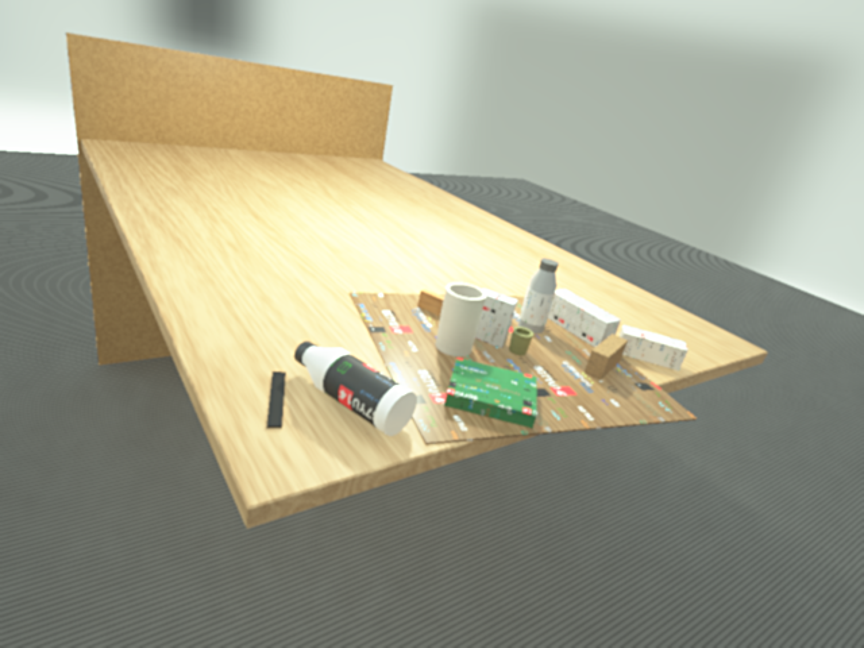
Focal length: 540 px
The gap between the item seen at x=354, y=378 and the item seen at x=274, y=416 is 1.8 centimetres.
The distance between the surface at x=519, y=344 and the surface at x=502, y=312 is 5.5 centimetres.
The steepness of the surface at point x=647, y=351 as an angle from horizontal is 90 deg.
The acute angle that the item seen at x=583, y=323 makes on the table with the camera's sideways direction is 55 deg.
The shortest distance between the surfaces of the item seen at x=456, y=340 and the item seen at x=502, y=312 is 2.2 centimetres.
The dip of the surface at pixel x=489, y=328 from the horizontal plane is 90 deg.
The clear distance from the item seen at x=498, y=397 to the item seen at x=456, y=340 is 3.9 centimetres.
